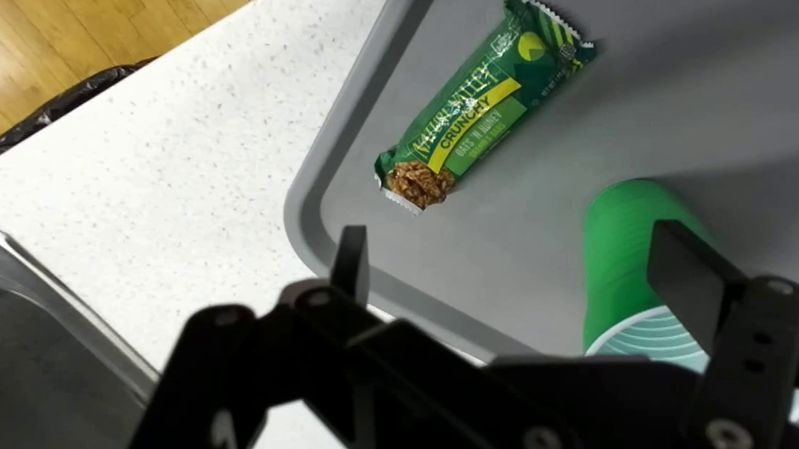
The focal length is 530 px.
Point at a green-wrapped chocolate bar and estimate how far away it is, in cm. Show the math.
Pixel: (531, 54)
Opposite edges: (403, 206), (559, 17)
Apparent span = √((559 - 403)² + (206 - 17)²) = 245 px
Actual span ≈ 12.9 cm
Depth = focal length × actual span / apparent span = 530 × 12.9 / 245 = 27.9 cm
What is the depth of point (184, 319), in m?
0.446
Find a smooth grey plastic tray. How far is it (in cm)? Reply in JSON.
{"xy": [713, 106], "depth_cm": 27.4}
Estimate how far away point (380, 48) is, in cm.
27.2
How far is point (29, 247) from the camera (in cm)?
42.7
